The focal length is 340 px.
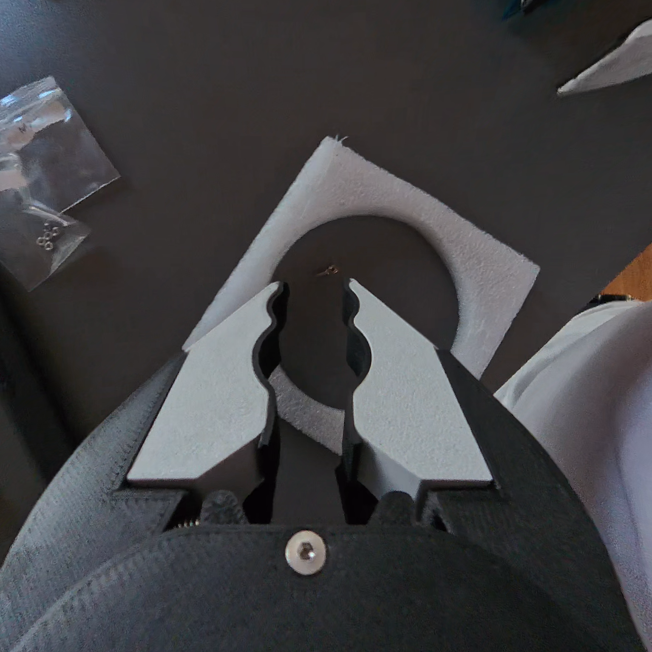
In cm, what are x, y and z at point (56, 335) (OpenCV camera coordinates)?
(-12.3, 0.4, 15.2)

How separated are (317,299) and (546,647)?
133 millimetres

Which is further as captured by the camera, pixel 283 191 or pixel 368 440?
pixel 283 191

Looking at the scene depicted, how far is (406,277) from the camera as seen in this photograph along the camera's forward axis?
6.54 inches

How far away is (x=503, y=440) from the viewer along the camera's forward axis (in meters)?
0.07

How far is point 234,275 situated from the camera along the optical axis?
15.0 cm

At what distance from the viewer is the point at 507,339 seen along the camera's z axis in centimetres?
16.7

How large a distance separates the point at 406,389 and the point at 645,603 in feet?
0.53

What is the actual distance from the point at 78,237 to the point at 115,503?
0.471 ft

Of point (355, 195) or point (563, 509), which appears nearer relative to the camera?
point (563, 509)

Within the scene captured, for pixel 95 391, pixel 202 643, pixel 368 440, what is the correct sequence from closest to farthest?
pixel 202 643
pixel 368 440
pixel 95 391

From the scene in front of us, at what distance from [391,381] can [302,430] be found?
77mm

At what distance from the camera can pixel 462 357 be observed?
157 mm

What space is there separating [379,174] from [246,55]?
3.72 inches

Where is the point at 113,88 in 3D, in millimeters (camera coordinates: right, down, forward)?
(-106, -118, 163)

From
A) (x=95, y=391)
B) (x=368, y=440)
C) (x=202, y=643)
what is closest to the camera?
(x=202, y=643)

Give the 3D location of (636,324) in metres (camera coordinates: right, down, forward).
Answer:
(0.183, -0.001, 0.208)

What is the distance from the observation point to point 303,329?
16.0 centimetres

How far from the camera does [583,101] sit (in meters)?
0.18

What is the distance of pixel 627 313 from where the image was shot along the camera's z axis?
0.719 ft

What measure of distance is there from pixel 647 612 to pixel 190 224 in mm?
256

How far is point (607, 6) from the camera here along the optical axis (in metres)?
0.18
